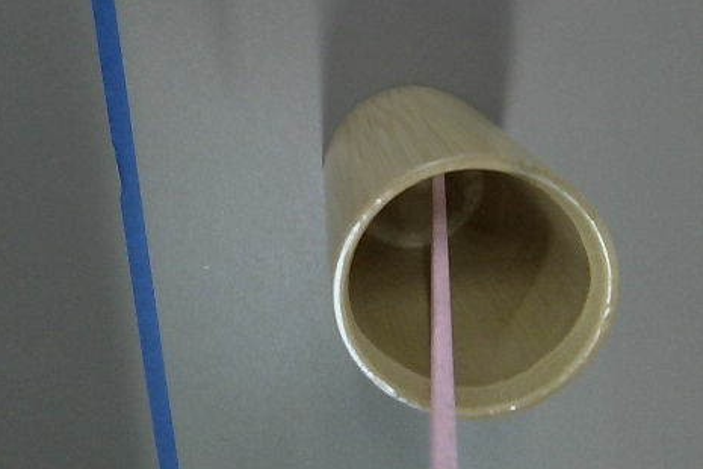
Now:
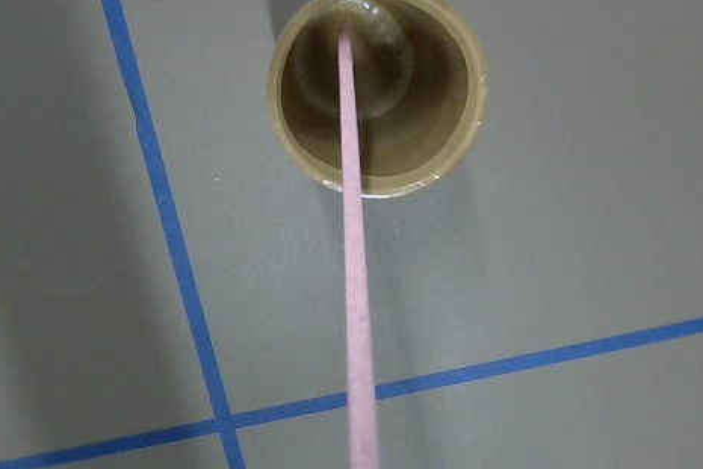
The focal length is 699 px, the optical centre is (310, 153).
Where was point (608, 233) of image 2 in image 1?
[652, 384]
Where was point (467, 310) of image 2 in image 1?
[477, 449]
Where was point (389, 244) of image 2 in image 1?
hidden
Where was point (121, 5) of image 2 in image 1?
[122, 52]
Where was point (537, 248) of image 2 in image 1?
[568, 391]
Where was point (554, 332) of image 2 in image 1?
out of view
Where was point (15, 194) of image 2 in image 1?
out of view
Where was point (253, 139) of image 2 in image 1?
[257, 227]
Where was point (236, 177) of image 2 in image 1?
[231, 268]
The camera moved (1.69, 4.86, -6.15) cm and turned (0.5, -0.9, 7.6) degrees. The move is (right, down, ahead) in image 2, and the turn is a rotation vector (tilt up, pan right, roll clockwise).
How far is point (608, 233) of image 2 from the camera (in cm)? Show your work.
In image 1: (652, 384)
Lens distortion: small
With the camera's turn undone = (652, 384) rotated by (-0.5, 0.9, -7.6) degrees = (695, 344)
Parallax in y = 344 − 233 = 111 px
Pixels from centre = 344 − 153 = 191 px
Depth = (focal length × move down − pixels from centre × move ahead) / parallax = (699 × 4.86 − 191 × (-6.15)) / 111 = (3397.14 − (-1174.65)) / 111 = 4571.79 / 111 = 41.2 cm
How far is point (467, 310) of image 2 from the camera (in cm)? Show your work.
In image 1: (477, 449)
Lens distortion: small
With the camera's turn undone = (477, 449) rotated by (-0.5, 0.9, -7.6) degrees = (528, 432)
Parallax in y = 432 − 310 = 122 px
Pixels from centre = 432 − 153 = 279 px
Depth = (focal length × move down − pixels from centre × move ahead) / parallax = (699 × 4.86 − 279 × (-6.15)) / 122 = (3397.14 − (-1715.85)) / 122 = 5112.99 / 122 = 41.9 cm
